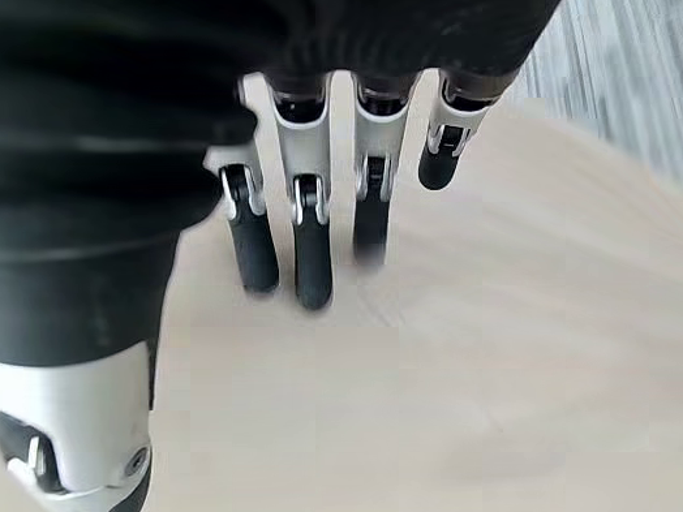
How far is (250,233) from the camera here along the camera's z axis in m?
0.184

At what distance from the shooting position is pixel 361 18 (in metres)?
0.068

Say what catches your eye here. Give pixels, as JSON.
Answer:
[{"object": "door", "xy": [446, 394]}]

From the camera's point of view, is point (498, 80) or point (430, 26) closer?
point (430, 26)

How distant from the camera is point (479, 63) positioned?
0.082 meters

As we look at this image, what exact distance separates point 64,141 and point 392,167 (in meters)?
0.156

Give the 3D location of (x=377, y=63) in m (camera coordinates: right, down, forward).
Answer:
(0.006, -0.036, 0.082)

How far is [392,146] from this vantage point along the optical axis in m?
0.166

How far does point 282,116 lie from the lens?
0.131 metres

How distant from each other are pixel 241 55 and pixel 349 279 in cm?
15.7

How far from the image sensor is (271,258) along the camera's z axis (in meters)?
0.180

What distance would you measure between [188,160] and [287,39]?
27 millimetres

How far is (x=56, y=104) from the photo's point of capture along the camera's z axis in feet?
0.116

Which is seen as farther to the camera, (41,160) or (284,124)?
(284,124)

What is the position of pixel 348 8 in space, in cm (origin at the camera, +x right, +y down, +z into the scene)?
(0.1, -3.6, 6.4)

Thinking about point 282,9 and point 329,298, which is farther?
point 329,298

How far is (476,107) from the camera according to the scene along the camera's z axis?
0.140m
